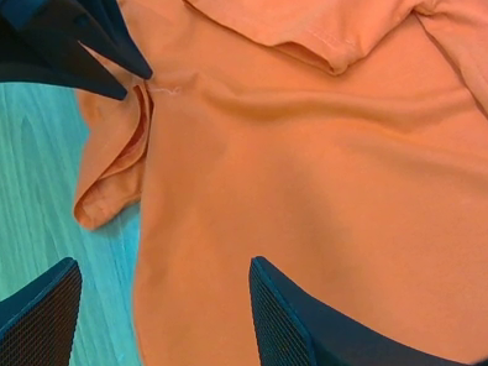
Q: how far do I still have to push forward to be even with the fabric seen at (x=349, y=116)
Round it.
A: 17 centimeters
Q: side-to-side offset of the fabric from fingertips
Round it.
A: 12 centimeters to the right
